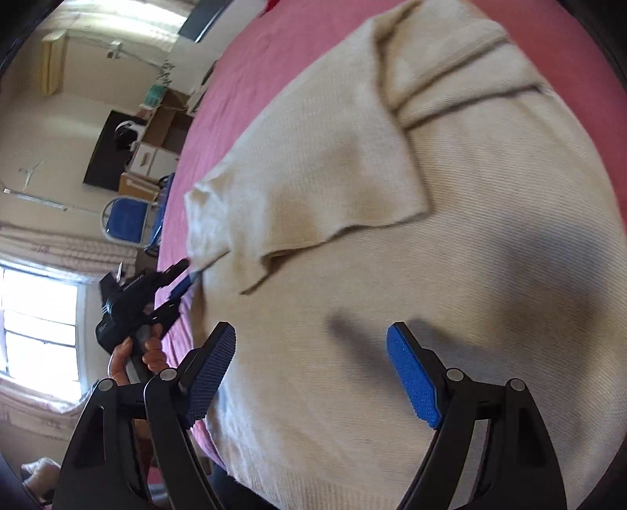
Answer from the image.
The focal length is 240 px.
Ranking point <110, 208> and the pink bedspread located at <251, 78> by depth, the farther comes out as point <110, 208>.
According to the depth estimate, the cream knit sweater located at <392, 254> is 5.9 inches from the camera.
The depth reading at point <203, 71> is 53.4 inches.
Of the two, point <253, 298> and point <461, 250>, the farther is point <253, 298>.
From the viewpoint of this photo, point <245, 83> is 18.1 inches away.
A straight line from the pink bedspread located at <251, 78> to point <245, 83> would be 1.1 inches long.
